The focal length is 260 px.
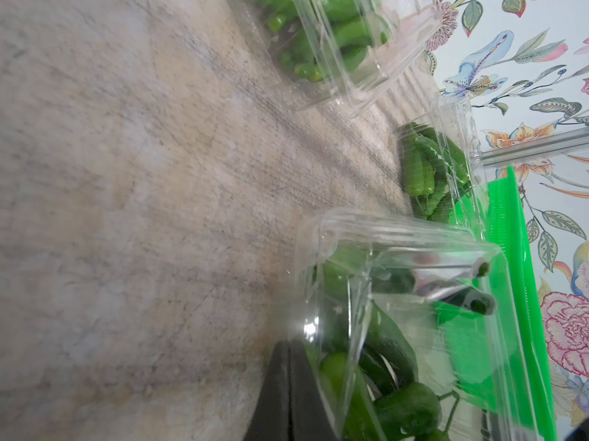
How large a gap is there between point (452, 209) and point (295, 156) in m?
0.242

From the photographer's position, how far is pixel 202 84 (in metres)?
0.129

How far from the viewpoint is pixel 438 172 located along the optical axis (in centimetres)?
30.6

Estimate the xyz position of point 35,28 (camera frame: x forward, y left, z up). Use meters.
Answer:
(0.084, 0.088, 0.061)

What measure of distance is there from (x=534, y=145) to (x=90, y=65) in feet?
3.045

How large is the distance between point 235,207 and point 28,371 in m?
0.091

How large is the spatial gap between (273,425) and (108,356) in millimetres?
68

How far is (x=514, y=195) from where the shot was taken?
392 millimetres

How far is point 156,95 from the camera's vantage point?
11.1 centimetres

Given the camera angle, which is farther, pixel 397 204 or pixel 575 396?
pixel 575 396

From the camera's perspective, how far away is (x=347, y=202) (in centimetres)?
22.3

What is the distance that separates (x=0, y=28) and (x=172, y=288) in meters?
0.098

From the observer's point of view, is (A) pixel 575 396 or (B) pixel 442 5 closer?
(B) pixel 442 5

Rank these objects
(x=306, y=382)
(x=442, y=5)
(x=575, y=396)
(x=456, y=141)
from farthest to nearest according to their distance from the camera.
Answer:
(x=575, y=396) > (x=442, y=5) > (x=456, y=141) > (x=306, y=382)

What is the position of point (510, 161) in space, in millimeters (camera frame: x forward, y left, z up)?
(725, -604, 156)

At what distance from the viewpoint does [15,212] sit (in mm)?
77

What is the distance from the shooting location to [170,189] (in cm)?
11.2

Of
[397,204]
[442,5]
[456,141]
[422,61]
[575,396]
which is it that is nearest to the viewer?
[397,204]

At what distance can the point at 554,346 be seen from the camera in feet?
1.947

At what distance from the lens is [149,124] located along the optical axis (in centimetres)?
10.8

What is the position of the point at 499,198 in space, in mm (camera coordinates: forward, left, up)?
(417, -328, 34)

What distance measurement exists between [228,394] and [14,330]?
0.278 ft

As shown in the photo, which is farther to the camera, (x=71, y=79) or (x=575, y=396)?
(x=575, y=396)
